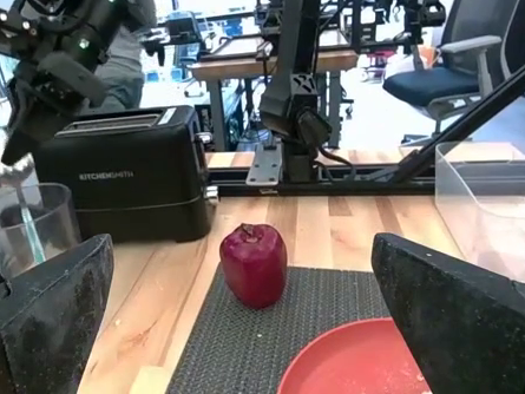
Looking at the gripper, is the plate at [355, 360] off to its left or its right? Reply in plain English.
Right.
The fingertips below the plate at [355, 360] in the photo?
No.
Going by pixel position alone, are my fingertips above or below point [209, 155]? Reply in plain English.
In the photo, the fingertips are below point [209, 155].
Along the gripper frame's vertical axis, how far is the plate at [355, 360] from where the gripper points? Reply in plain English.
It's 7.2 inches down.
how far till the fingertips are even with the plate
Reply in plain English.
Approximately 5.7 inches.
